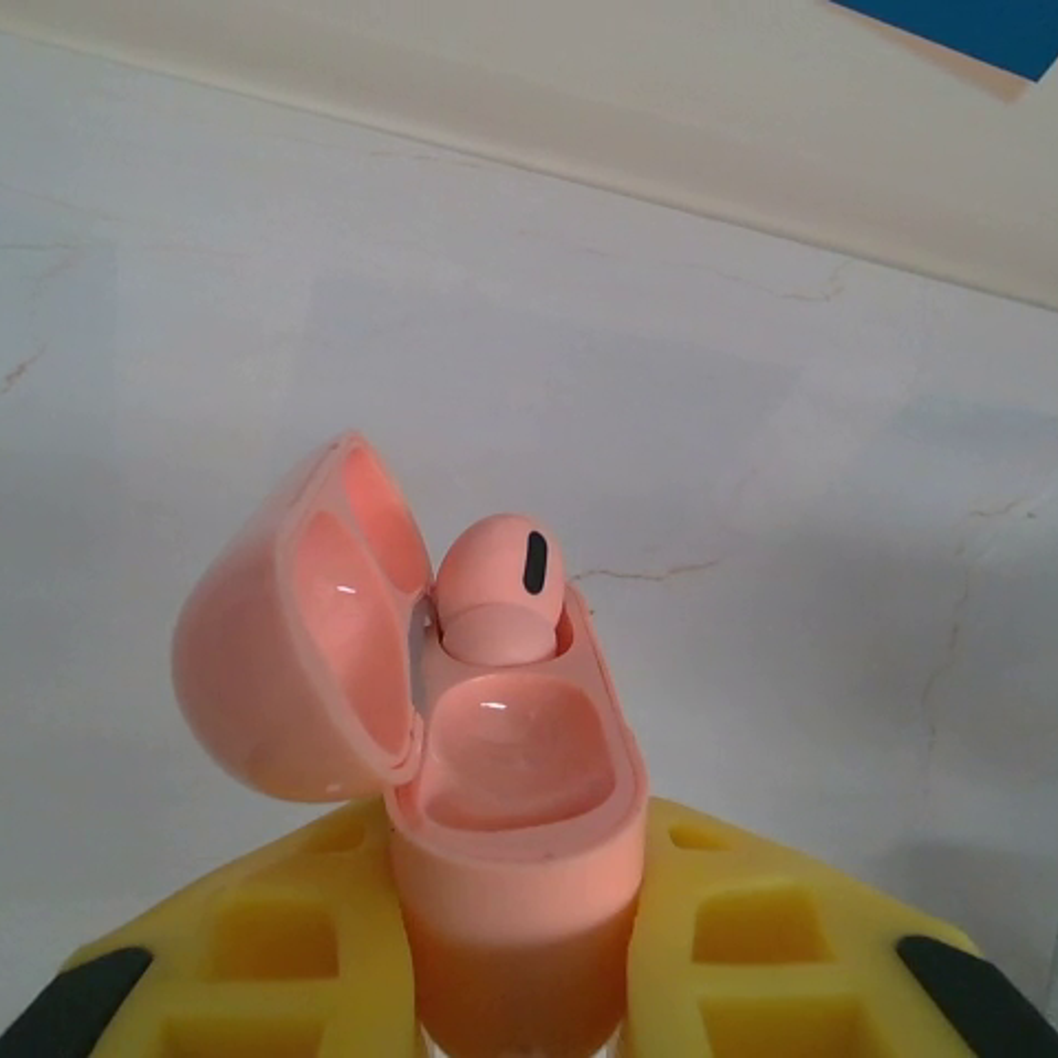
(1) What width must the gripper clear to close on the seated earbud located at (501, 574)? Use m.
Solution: 0.014 metres
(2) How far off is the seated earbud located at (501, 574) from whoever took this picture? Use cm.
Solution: 9.1 centimetres
